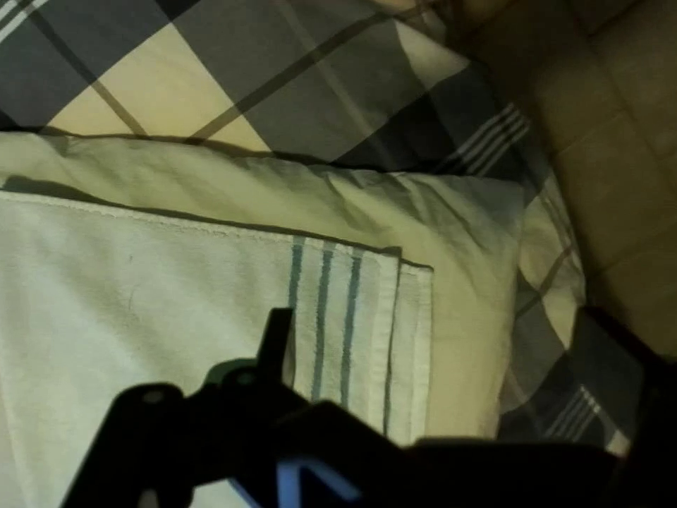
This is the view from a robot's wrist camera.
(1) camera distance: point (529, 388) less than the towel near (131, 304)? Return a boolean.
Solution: False
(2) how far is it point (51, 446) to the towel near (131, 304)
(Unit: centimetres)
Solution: My estimate is 17.5 cm.
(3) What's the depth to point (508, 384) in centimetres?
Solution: About 48.9 cm from the camera.
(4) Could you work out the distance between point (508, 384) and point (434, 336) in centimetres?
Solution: About 13.6 cm, straight-line.
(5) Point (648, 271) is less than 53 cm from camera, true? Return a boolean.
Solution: False
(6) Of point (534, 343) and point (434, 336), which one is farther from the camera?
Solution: Point (534, 343) is farther.
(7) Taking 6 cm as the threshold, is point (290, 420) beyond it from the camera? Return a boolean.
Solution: True
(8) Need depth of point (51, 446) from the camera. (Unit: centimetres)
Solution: That's 47.2 cm.
